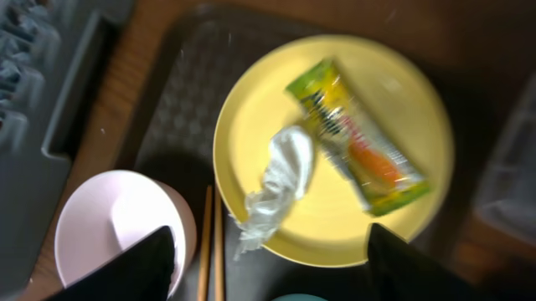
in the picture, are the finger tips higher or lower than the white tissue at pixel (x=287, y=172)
Lower.
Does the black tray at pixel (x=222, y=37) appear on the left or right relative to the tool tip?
Left.
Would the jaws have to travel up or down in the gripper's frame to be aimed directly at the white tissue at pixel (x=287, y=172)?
Down.
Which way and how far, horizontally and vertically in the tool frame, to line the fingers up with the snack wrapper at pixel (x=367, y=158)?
Right 8.3 cm, down 2.8 cm.
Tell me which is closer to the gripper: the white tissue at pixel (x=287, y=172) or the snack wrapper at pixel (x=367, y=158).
The white tissue.
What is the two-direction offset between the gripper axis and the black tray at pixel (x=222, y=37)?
Left 4.4 cm, up 6.1 cm.
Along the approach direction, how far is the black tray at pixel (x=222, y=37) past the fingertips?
Roughly 21.5 cm.
